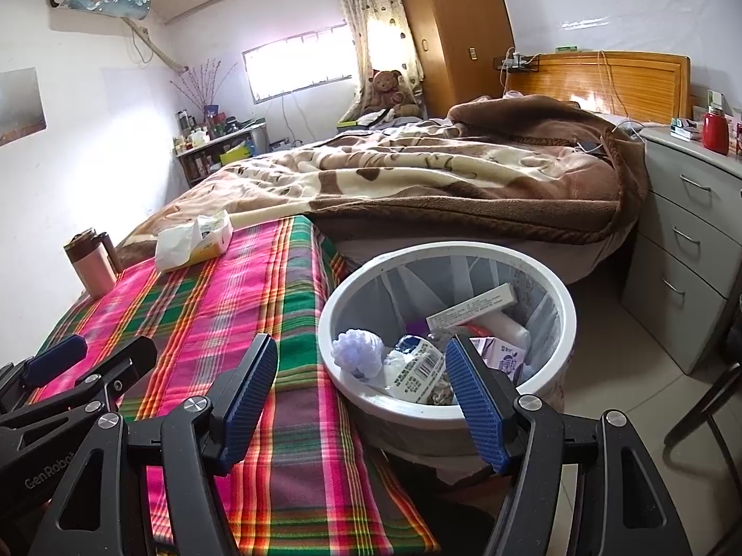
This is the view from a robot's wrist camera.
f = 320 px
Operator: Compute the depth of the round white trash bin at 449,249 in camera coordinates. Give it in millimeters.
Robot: 375 millimeters
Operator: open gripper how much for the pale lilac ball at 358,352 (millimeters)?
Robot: 38 millimeters
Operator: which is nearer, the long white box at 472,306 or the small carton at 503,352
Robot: The small carton
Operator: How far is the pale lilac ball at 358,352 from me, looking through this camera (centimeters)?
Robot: 21.9 centimeters
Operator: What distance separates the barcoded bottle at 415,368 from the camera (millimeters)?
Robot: 236 millimeters
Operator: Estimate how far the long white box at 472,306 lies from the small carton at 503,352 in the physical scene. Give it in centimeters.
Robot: 8.6 centimeters
